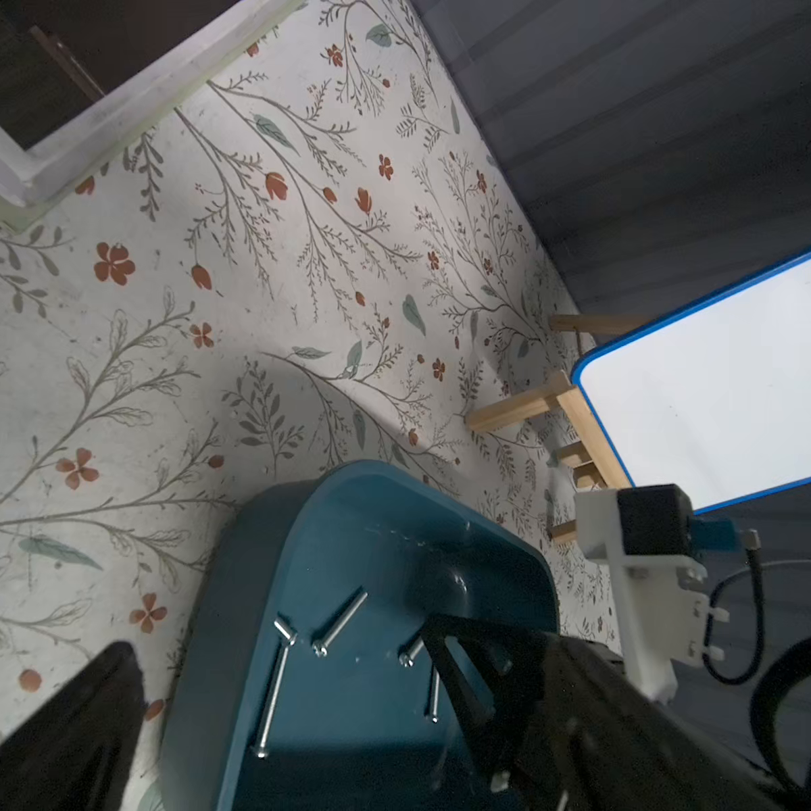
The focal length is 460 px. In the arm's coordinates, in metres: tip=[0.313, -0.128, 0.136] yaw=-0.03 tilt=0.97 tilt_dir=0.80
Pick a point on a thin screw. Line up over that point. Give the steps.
Thin screw: at (355, 603)
Where the gripper would land: (125, 585)
Offset right in the picture ≈ 0.124 m
Offset up in the picture ≈ -0.023 m
Picture right, in the arm's axes = (cos(yaw), sin(yaw)) = (cos(-0.03), sin(-0.03)) = (1.000, -0.030)
Picture up, in the arm's axes = (-sin(yaw), cos(yaw)) = (0.030, 1.000)
Move = offset right × picture right + offset up × picture up = 0.124 × (1.000, -0.030) + (-0.023) × (0.030, 1.000) = (0.123, -0.027) m
Target = tip + move = (0.313, -0.128) + (0.123, -0.027) = (0.436, -0.155) m
Length of the move = √(0.123² + (-0.027)²) = 0.126 m
Lined up already (within 0.02 m)? 0.126 ≥ 0.02, so no
